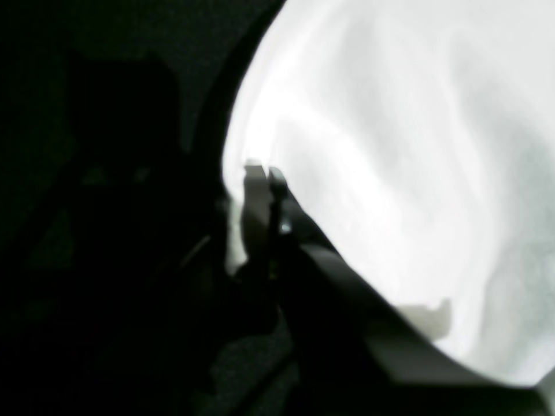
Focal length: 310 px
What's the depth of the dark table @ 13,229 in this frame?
Around 0.110m.
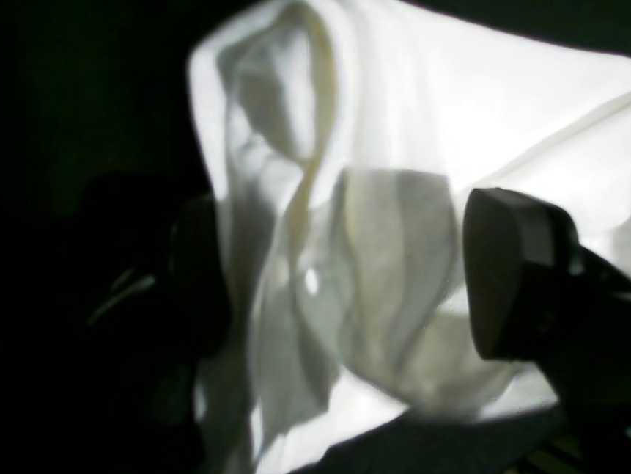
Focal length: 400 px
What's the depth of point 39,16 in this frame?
Around 0.093m.
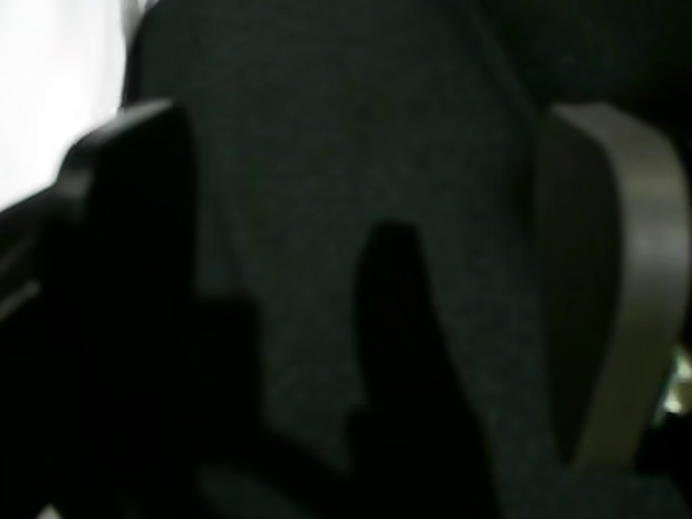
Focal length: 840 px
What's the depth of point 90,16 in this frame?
Around 0.230m.
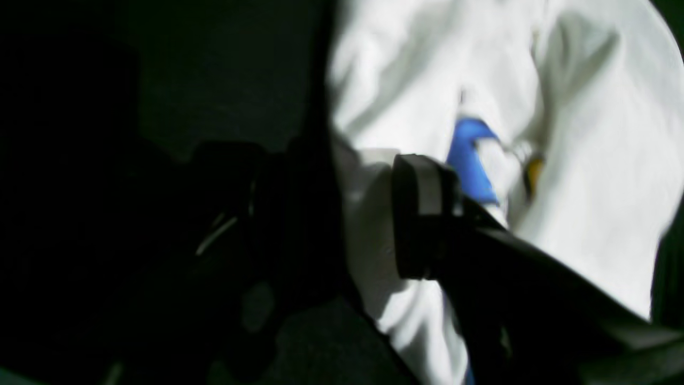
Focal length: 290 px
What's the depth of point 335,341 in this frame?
Around 0.129m.
